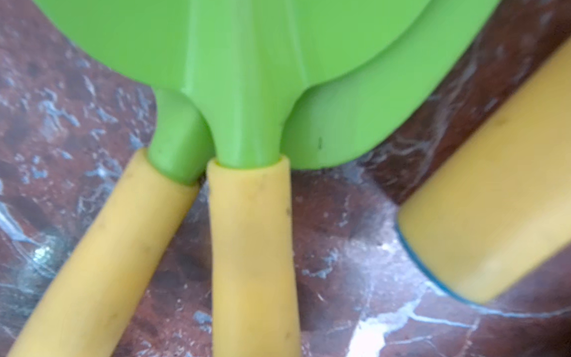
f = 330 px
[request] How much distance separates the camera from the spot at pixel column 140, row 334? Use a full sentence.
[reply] From the lens, the spot at pixel column 140, row 334 is about 4.4 in away.
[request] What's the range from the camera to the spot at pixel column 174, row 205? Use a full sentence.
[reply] The distance between the camera and the spot at pixel column 174, row 205 comes out to 3.0 in.
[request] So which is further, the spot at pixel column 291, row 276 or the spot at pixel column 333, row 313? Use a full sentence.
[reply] Of the spot at pixel column 291, row 276 and the spot at pixel column 333, row 313, the camera is farther from the spot at pixel column 333, row 313.
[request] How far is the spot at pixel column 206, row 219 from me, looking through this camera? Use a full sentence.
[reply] The camera sees the spot at pixel column 206, row 219 at a depth of 3.7 in.
